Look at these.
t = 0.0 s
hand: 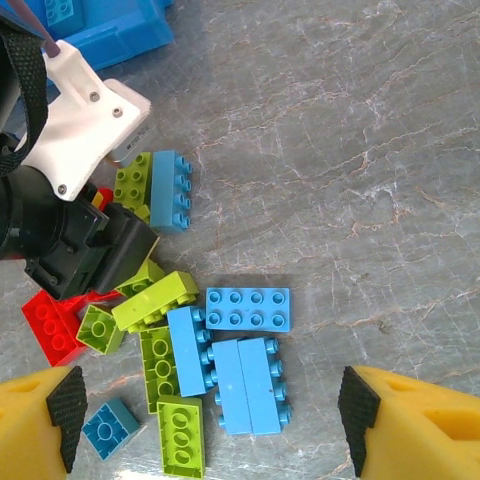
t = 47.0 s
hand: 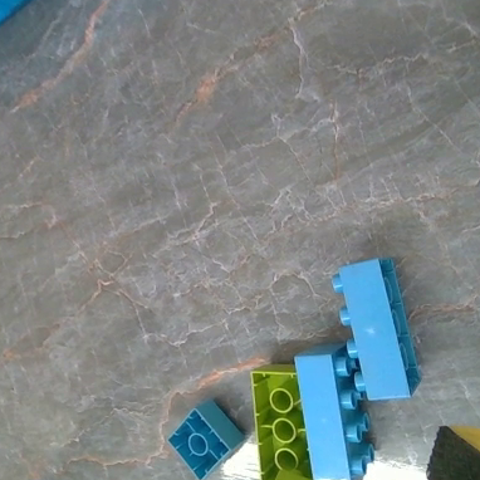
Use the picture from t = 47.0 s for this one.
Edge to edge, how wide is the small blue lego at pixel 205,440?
For the small blue lego at pixel 205,440, the width is 3.8 centimetres.
